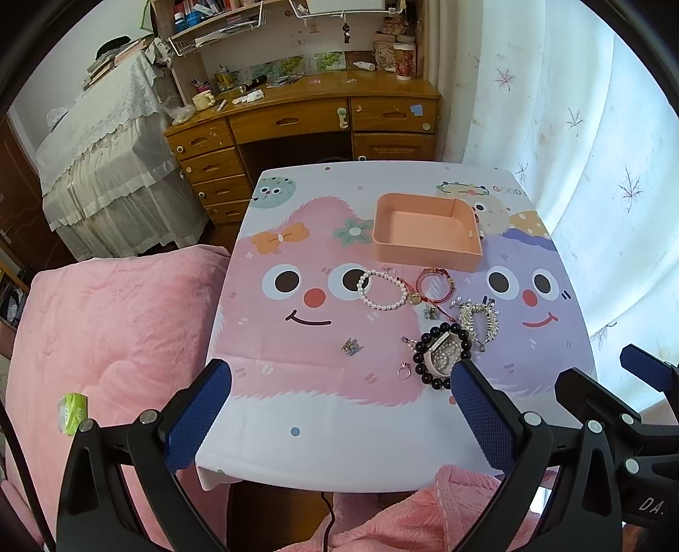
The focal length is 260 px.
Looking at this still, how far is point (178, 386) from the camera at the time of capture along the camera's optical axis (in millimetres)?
499

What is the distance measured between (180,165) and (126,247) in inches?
28.48

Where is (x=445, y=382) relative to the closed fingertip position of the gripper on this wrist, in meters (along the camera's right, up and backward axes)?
(0.139, -0.086, -0.170)

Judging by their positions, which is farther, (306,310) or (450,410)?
(306,310)

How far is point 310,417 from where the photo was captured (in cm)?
31.5

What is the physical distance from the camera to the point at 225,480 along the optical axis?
0.301 m

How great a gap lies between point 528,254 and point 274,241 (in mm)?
496

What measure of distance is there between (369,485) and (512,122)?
2.674ft

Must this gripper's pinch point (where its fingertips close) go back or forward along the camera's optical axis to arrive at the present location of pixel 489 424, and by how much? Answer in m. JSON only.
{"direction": "back", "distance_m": 0.058}

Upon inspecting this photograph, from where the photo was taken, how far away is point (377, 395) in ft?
1.058

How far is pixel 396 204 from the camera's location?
47.0cm

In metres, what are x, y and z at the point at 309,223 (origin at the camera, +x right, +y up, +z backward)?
(-0.056, 0.126, -0.493)

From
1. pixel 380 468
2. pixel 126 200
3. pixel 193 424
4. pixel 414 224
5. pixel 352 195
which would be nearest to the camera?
pixel 193 424

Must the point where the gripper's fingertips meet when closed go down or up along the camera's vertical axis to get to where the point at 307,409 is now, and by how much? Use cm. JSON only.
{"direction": "down", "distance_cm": 12.7}

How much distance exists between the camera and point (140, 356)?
51.7cm

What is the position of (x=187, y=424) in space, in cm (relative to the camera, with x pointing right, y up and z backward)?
(-5.1, -4.6, -6.9)

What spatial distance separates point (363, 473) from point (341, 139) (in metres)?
1.211

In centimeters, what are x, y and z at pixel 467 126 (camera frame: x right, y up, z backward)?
(37.2, 46.7, -58.1)

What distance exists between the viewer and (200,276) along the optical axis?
0.639 m

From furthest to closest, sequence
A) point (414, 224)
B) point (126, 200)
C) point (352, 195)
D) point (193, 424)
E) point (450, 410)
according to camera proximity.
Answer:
point (126, 200), point (352, 195), point (414, 224), point (450, 410), point (193, 424)

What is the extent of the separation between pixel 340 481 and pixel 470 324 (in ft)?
0.925

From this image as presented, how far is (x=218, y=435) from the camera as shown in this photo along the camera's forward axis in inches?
12.09

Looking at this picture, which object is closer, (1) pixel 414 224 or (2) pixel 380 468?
(2) pixel 380 468

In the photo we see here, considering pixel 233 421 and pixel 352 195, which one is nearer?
pixel 233 421

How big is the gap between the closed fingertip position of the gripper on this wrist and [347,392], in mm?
224

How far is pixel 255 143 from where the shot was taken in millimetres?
1060

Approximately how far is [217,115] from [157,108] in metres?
0.406
